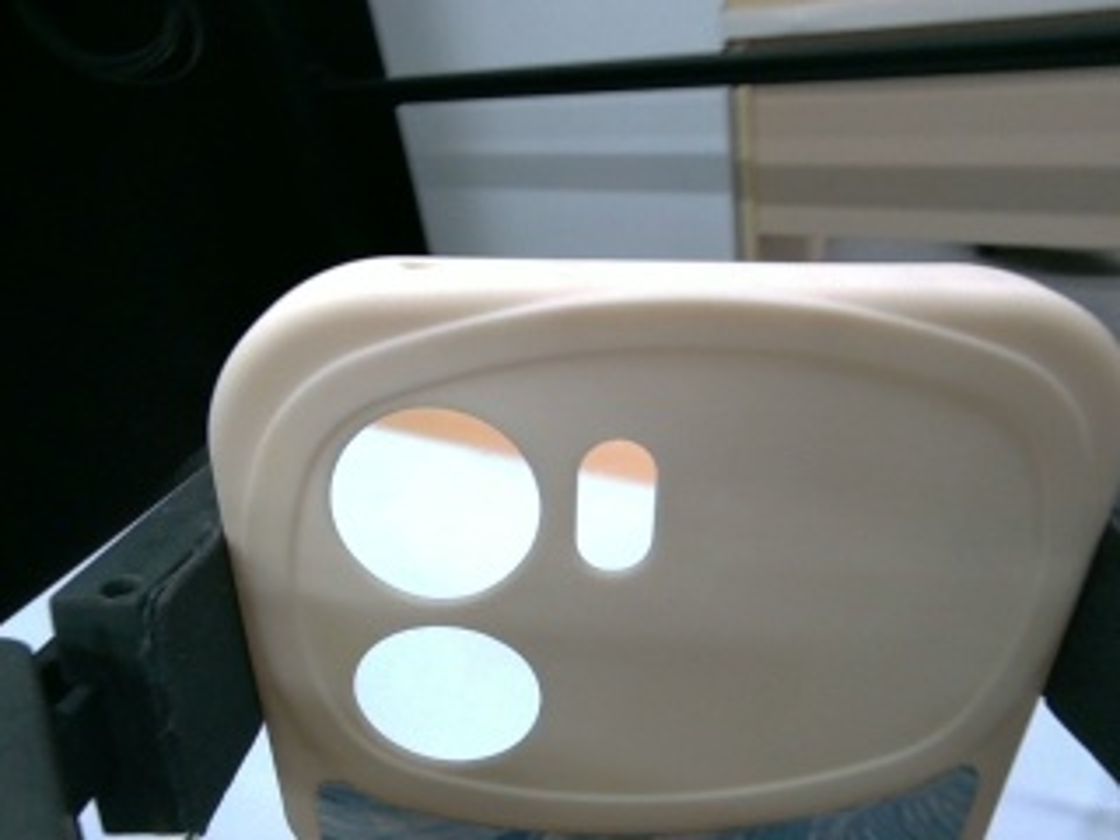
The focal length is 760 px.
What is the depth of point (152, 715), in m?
0.061
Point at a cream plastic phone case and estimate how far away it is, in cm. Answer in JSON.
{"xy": [876, 411], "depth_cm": 6.5}
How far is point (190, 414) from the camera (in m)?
1.439
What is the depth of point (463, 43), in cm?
146.9
